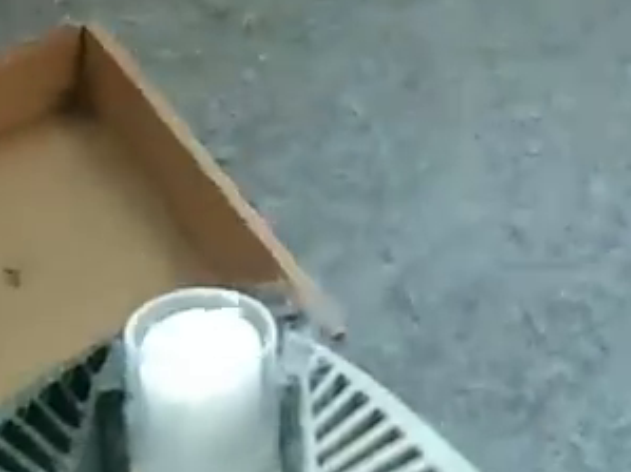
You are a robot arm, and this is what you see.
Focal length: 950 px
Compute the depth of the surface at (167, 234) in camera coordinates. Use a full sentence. The distance from the camera to the surface at (167, 234) is 13.6 inches.
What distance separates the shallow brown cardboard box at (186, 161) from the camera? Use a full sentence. The shallow brown cardboard box at (186, 161) is at a depth of 13.1 inches.
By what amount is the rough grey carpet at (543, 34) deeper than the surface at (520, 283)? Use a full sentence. The range offset of the rough grey carpet at (543, 34) beyond the surface at (520, 283) is 2.5 inches.
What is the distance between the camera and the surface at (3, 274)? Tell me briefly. The camera depth at the surface at (3, 274) is 12.8 inches.
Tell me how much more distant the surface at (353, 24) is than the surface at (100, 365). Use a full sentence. Subtracting the depth of the surface at (100, 365) from that of the surface at (353, 24) gives 11.0 inches.
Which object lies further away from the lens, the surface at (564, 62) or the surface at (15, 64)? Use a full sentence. Of the surface at (564, 62) and the surface at (15, 64), the more distant from the viewpoint is the surface at (564, 62).
